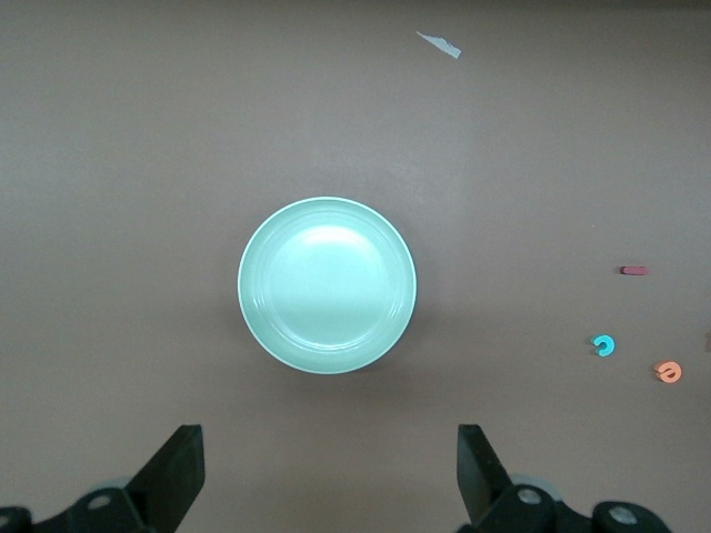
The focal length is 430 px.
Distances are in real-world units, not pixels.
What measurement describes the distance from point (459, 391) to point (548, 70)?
381mm

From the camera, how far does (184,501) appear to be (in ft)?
0.442

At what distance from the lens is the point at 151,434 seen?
1.708 feet

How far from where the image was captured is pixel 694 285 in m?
0.496

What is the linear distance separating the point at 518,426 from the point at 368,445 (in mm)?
181

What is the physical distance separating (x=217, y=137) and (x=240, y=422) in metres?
0.338

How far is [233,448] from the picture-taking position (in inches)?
20.49

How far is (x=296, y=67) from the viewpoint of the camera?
0.482 metres

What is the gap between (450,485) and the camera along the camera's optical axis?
521mm

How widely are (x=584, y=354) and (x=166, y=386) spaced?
50.1 centimetres

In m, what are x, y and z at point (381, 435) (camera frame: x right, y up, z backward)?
(0.027, -0.198, -0.516)

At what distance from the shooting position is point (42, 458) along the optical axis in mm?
525

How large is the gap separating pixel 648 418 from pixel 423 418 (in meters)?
0.269

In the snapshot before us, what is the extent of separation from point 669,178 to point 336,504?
1.800ft

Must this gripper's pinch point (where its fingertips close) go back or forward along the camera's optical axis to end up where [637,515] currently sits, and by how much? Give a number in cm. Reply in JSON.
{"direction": "back", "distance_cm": 7.1}

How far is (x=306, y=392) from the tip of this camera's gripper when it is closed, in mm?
363

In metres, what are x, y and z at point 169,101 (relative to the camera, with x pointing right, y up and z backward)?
(-0.216, 0.194, -0.487)

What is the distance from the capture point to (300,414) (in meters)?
0.516

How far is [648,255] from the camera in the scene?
49.4 centimetres

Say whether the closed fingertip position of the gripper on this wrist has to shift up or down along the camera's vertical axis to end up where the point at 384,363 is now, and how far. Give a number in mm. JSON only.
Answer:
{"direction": "down", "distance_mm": 47}

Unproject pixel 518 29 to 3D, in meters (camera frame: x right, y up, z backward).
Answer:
(0.177, 0.270, -0.475)

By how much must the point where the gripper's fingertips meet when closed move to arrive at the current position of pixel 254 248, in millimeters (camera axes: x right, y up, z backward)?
(-105, 88, -315)
